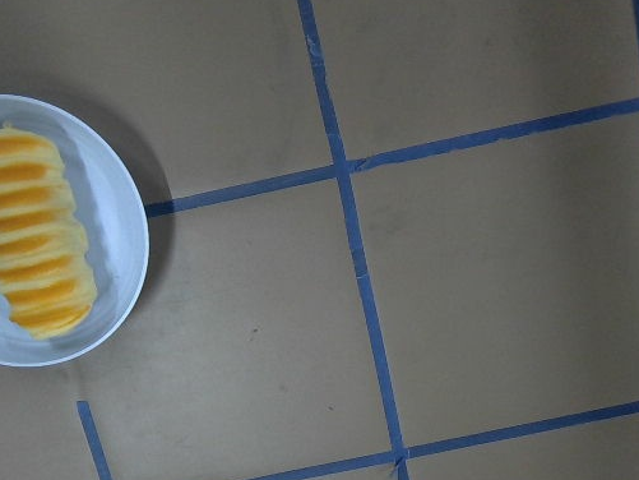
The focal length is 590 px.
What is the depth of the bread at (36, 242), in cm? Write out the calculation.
Actual size ≈ 15.3 cm
Edges: (5, 125), (61, 334)
Size in pixels = √((61 - 5)² + (334 - 125)²) = 216 px
Depth = focal length × actual size / size in pixels = 590 × 15.3 / 216 = 41.8 cm
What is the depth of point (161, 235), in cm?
46.2
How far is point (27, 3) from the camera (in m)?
0.427
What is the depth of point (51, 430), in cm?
49.1
